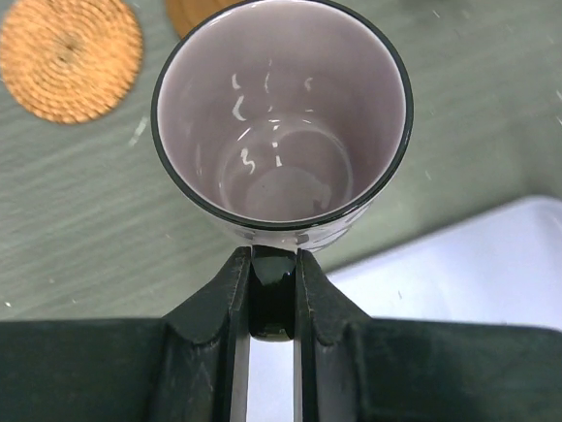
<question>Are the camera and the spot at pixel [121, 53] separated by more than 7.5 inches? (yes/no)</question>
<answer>yes</answer>
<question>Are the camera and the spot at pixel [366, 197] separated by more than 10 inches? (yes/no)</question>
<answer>no</answer>
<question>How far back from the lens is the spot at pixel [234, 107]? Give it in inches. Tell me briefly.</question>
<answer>Close to 7 inches.</answer>
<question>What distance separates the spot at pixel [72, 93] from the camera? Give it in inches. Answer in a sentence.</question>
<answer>Its depth is about 11 inches.</answer>
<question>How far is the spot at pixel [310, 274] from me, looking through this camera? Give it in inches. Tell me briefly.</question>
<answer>About 4 inches.</answer>
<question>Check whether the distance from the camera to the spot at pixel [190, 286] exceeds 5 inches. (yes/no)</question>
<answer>yes</answer>
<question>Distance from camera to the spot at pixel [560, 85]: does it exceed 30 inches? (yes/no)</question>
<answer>no</answer>
